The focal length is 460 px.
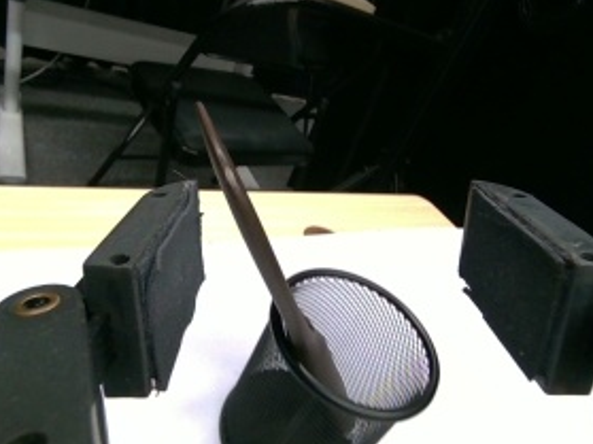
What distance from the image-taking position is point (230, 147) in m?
1.025

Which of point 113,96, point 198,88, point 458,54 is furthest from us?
point 113,96

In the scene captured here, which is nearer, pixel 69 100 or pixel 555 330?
pixel 555 330

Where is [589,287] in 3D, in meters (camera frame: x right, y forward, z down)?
(0.048, 0.074, 0.011)

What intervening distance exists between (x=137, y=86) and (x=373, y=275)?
895mm

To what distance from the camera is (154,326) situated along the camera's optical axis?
8.0 centimetres

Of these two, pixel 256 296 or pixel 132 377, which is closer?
pixel 132 377

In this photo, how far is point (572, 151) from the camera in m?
1.124

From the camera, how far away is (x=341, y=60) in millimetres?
1089

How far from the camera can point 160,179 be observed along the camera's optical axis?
1.025 meters

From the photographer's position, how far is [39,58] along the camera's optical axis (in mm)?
1663

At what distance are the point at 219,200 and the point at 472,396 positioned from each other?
0.293 m

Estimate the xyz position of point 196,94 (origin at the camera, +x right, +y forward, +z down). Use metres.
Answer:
(-0.242, 1.118, -0.310)

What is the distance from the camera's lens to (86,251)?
334 millimetres

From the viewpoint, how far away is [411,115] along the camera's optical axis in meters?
1.403

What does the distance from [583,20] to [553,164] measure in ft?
1.151

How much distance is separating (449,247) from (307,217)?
0.178 metres
